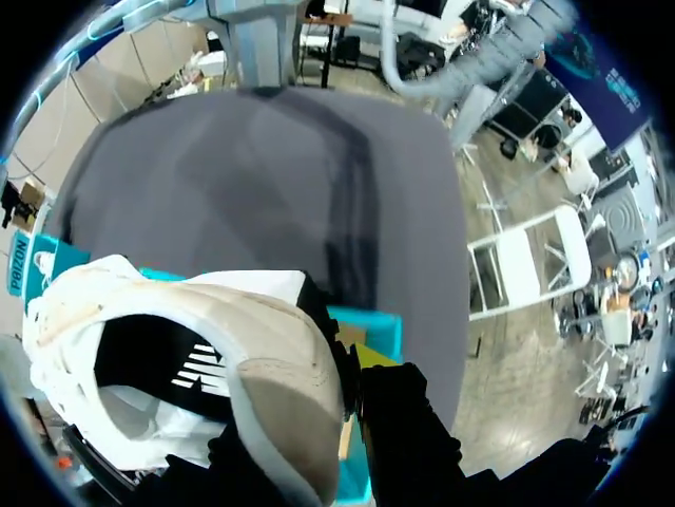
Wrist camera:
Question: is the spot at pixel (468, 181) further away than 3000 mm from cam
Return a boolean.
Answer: false

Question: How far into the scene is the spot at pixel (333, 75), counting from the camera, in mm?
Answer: Looks like 1746 mm.

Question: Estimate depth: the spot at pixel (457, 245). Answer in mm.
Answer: I'd say 464 mm.

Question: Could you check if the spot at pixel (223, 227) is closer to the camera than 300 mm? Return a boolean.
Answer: false

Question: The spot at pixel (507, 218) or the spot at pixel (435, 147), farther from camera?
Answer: The spot at pixel (507, 218) is farther.

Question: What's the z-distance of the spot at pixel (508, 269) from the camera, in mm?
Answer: Close to 883 mm.

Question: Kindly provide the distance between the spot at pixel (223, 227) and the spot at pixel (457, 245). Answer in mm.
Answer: roughly 514 mm

